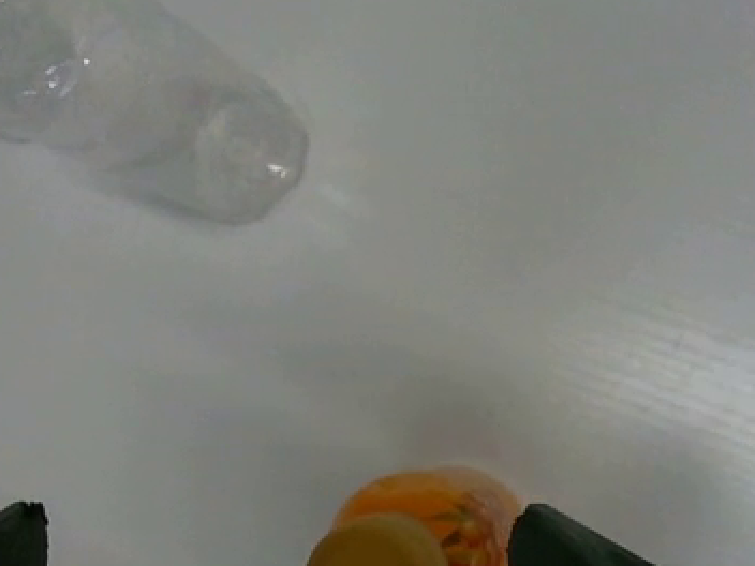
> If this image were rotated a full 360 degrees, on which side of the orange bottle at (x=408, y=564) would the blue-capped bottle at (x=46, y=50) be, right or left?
left
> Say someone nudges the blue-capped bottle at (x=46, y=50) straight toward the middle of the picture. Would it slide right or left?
right
